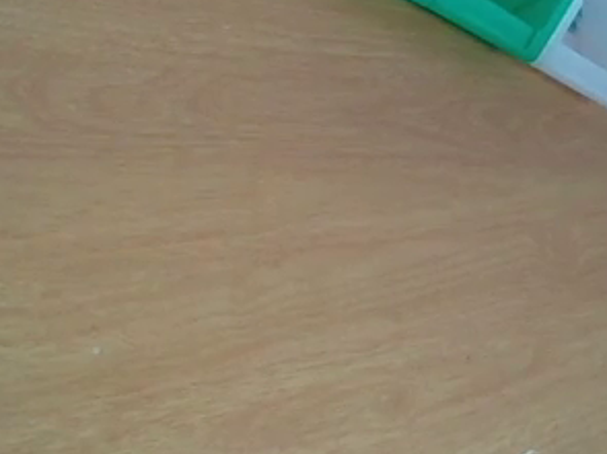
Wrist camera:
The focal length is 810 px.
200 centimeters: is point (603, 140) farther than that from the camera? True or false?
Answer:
false
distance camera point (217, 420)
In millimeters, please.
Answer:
It's roughly 435 millimeters from the lens.
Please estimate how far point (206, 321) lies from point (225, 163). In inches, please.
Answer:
Around 3.9 inches, point to point.
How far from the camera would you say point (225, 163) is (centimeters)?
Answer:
That's 49.0 centimeters.
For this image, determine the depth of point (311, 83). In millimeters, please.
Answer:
I'd estimate 553 millimeters.
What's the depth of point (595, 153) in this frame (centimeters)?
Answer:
Its depth is about 73.9 centimeters.
